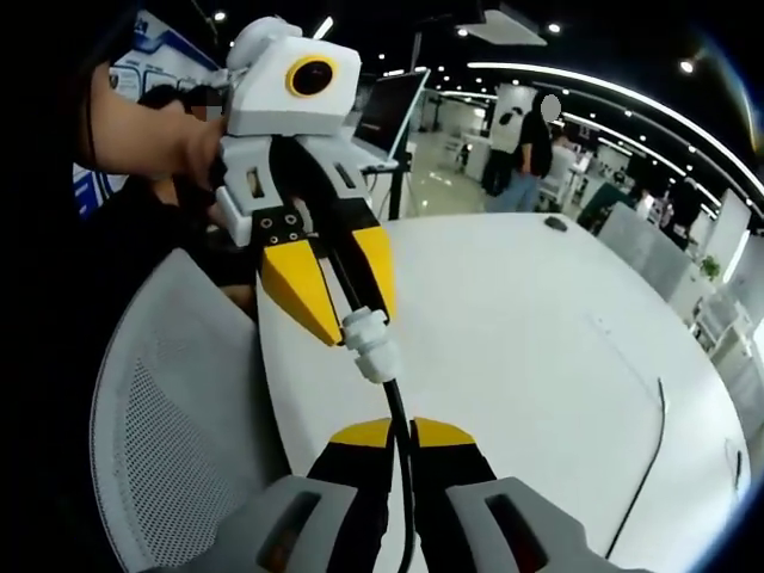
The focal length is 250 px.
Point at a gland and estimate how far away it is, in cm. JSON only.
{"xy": [368, 338], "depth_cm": 10.3}
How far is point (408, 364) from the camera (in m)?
0.319
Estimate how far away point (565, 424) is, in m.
0.254
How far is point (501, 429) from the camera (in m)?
0.256
